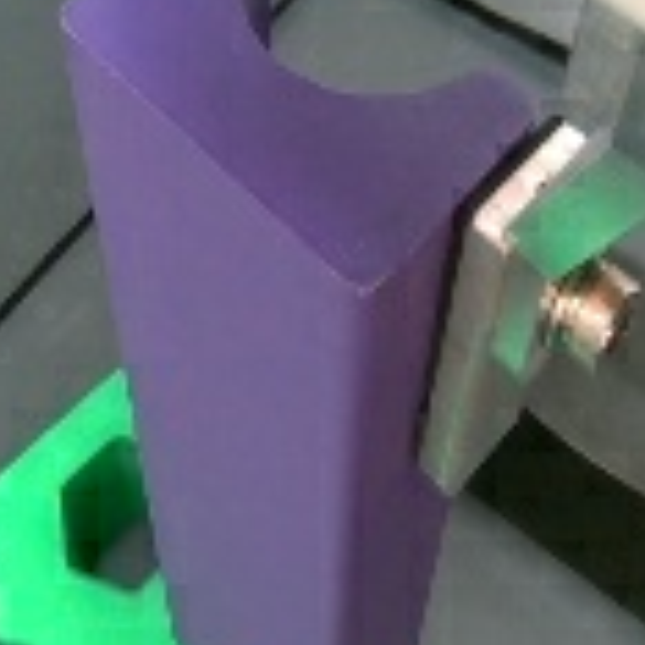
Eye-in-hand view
Operator: Check which of the spot at pixel (46, 493) and the spot at pixel (493, 487) is farther from the camera.
Robot: The spot at pixel (493, 487).
Operator: Estimate the extra distance from the camera to the spot at pixel (107, 614) compared with the spot at pixel (223, 250).
Robot: 0.173 m.
Operator: Please report the distance between the lens and the spot at pixel (493, 394).
Robot: 0.133 m.
Operator: Which is closer: the spot at pixel (328, 548), the spot at pixel (454, 245)?
Robot: The spot at pixel (454, 245).
